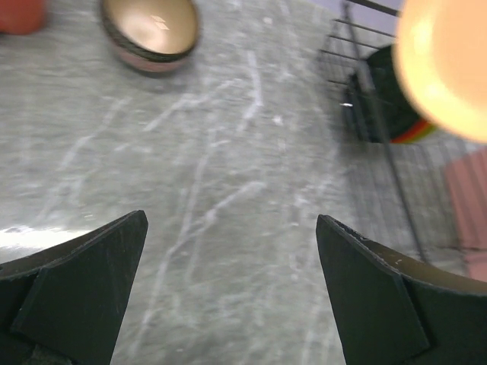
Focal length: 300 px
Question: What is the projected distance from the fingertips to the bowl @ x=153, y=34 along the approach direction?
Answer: Something like 30.5 cm.

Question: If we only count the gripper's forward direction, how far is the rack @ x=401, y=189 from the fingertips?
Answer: Around 14.8 cm to go.

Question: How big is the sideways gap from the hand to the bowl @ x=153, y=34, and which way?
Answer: My estimate is 11.2 cm to the left.

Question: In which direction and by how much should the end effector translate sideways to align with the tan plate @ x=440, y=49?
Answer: Approximately 18.6 cm to the right.

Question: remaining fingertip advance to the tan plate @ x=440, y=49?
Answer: About 19.1 cm.

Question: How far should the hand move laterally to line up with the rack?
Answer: Approximately 19.9 cm to the right.

